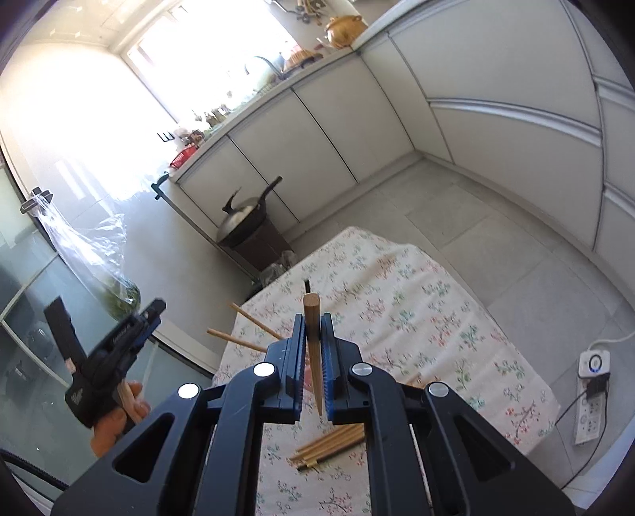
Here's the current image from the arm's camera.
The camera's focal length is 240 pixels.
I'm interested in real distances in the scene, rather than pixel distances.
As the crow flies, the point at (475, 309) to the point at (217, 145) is 127 centimetres.
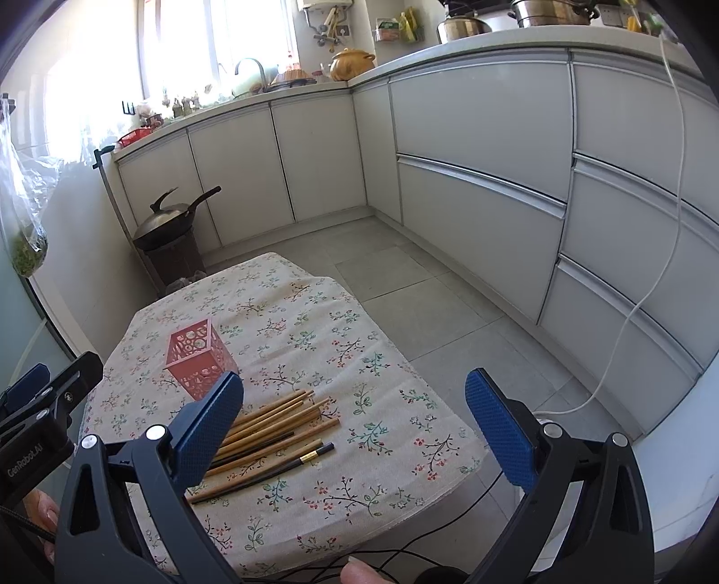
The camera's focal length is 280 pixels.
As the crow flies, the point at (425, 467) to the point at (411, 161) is 94 centimetres.
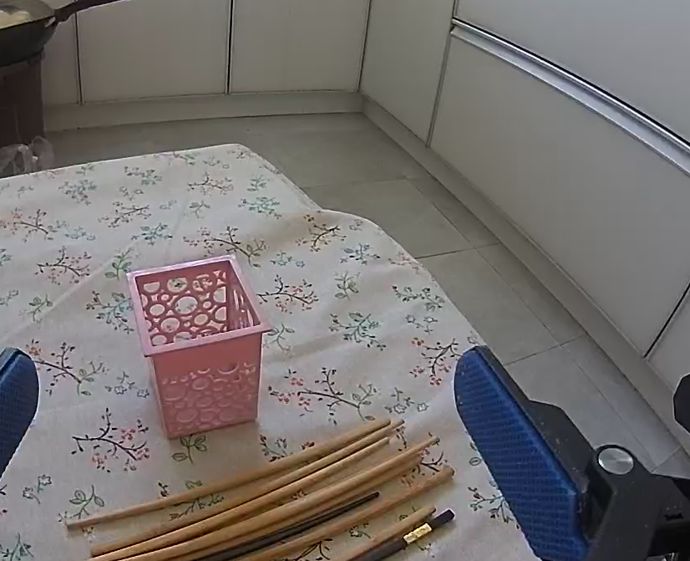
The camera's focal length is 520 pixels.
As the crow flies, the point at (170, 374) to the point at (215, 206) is 30 centimetres.
